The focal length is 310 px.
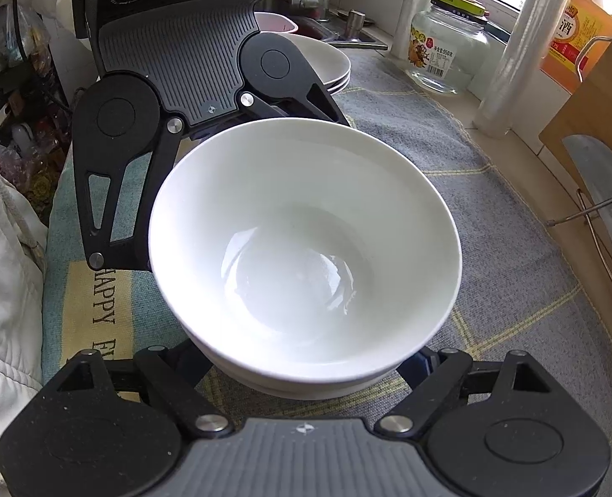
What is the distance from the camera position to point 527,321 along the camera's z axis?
0.598 ft

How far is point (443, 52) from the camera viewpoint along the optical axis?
314mm

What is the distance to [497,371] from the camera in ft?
0.25

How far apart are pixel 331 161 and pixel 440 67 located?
33.0cm

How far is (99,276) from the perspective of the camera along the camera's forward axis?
0.568 ft

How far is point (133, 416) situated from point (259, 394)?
0.334 ft

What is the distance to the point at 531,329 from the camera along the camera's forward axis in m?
0.18

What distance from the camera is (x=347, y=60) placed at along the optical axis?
282mm

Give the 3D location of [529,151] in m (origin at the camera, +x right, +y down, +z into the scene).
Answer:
(0.297, -0.132, 0.325)

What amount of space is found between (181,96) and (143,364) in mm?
111

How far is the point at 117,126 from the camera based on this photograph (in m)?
0.11

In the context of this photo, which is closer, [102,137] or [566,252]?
[102,137]

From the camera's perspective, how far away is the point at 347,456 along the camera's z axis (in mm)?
47

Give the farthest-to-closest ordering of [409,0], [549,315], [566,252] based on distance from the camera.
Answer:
[409,0]
[566,252]
[549,315]

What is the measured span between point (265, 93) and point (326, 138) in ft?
0.14

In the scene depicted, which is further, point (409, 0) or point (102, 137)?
point (409, 0)

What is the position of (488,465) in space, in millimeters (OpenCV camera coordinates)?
(33, 38, 39)

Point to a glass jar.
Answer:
[446,51]
